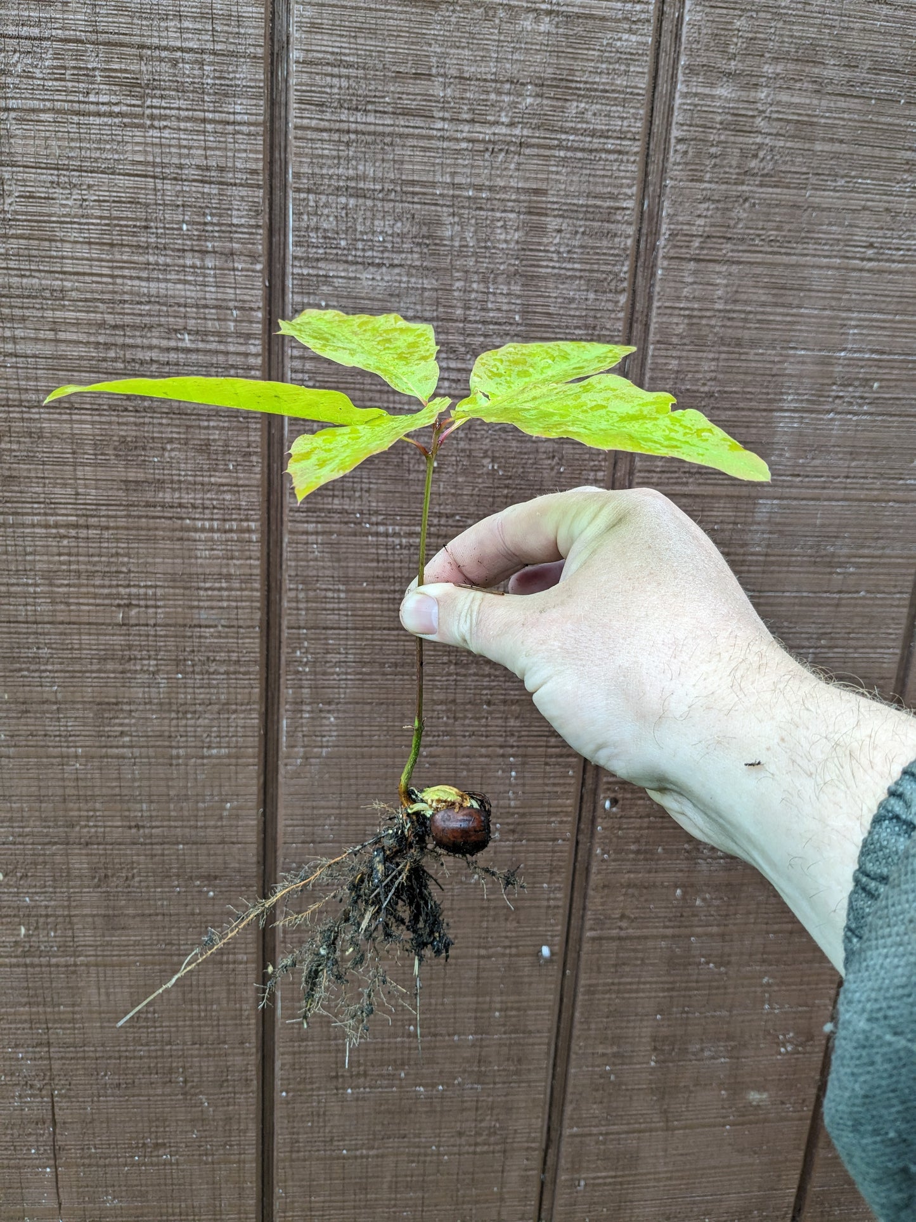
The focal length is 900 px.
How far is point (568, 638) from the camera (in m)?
0.386
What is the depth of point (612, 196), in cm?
47.6
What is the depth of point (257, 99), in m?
0.447
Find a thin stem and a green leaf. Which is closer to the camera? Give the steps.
Thin stem: pixel (420, 638), depth: about 39.6 cm
Green leaf: pixel (238, 395), depth: about 29.6 cm
Depths: 29.6 < 39.6
Closer: green leaf
